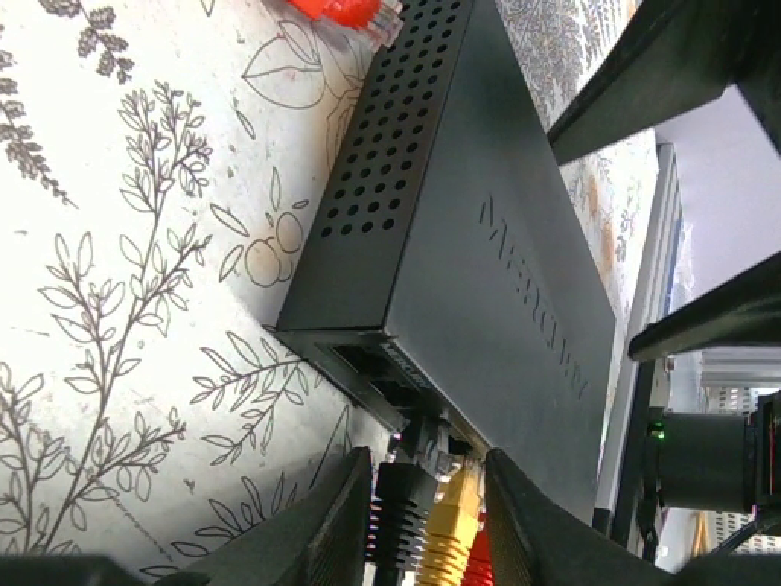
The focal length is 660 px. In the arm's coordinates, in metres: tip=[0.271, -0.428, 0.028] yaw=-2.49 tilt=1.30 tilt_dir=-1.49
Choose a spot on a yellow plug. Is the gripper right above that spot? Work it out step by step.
Yellow plug: pixel (454, 513)
Spot straight below the gripper: (427, 454)
Error right in the image ≈ 0.003 m
Error up in the image ≈ -0.014 m
Image right, in the arm's axes = (cos(yaw), sin(yaw)) = (cos(-2.49), sin(-2.49)) = (-0.795, -0.606)
Image up, in the arm's axes = (-sin(yaw), cos(yaw)) = (0.606, -0.795)
Move = error right * image right + error up * image up = 0.003 * (-0.795, -0.606) + (-0.014) * (0.606, -0.795) = (-0.011, 0.009) m
Goal = tip + move = (0.271, -0.428) + (-0.011, 0.009) = (0.260, -0.419) m
Length of the move = sqrt((-0.011)^2 + 0.009^2) = 0.014 m
Lined up (within 0.02 m)? 0.014 < 0.02, so yes
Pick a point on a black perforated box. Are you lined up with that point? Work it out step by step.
Black perforated box: pixel (449, 315)
Spot straight below the gripper: (427, 454)
Error right in the image ≈ -0.009 m (measured parallel to the ground, though from here the point appears right of the landing spot)
Error up in the image ≈ 0.029 m
Image right, in the arm's axes = (cos(yaw), sin(yaw)) = (cos(-2.49), sin(-2.49)) = (-0.795, -0.606)
Image up, in the arm's axes = (-sin(yaw), cos(yaw)) = (0.606, -0.795)
Move = error right * image right + error up * image up = -0.009 * (-0.795, -0.606) + 0.029 * (0.606, -0.795) = (0.025, -0.018) m
Goal = tip + move = (0.271, -0.428) + (0.025, -0.018) = (0.296, -0.446) m
Length of the move = sqrt(0.025^2 + (-0.018)^2) = 0.031 m
Lined up (within 0.02 m)? 0.031 >= 0.02, so no
